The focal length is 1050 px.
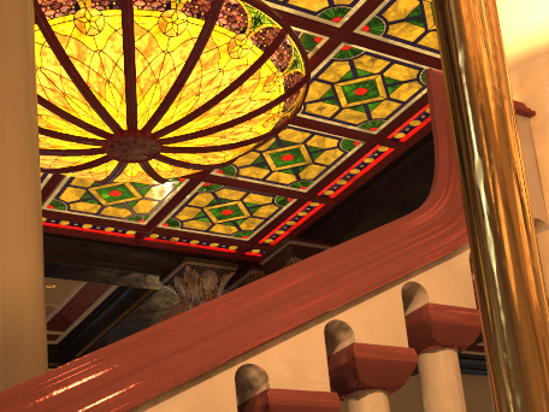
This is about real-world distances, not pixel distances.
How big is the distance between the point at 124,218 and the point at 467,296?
10.1 meters

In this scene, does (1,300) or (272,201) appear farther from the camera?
(272,201)

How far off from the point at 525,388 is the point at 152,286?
11724 mm

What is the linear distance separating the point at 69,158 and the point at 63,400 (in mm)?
8141

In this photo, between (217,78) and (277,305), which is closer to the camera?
(277,305)

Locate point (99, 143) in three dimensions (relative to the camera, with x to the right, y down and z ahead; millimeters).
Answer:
(-1397, -466, 8752)

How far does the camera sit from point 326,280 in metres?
1.35

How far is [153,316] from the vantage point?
13.2m

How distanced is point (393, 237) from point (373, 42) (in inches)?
297

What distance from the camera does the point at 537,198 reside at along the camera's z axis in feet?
5.22

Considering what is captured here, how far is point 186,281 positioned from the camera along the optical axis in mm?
11719

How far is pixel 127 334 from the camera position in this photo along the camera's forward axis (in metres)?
13.6

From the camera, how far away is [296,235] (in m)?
12.0

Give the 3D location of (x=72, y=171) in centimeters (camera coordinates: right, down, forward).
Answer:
(-171, -26, 929)

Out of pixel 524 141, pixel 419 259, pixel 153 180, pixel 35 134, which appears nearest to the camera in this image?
pixel 419 259

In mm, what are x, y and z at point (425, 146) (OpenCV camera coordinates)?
(1467, -569, 10405)

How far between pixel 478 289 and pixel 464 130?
0.40 feet

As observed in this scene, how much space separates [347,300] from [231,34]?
7.05m

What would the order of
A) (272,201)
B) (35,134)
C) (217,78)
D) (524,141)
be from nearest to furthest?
(524,141), (35,134), (217,78), (272,201)

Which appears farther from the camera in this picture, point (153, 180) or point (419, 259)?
point (153, 180)

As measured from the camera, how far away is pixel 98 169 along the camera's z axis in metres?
9.28

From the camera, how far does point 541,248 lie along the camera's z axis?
158 cm

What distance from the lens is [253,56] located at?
8.43m
